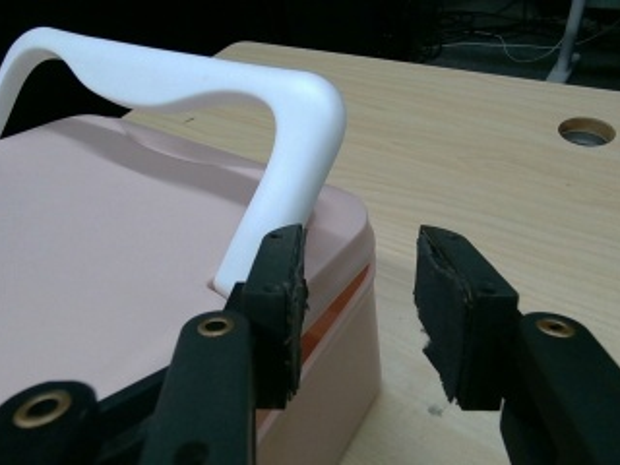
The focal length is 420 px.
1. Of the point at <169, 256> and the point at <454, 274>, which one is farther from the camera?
point at <169, 256>
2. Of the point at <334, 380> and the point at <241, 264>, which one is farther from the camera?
point at <334, 380>
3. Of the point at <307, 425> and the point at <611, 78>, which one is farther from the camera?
point at <611, 78>
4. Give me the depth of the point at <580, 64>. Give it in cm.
157.5
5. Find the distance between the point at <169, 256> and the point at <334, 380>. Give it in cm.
9.3
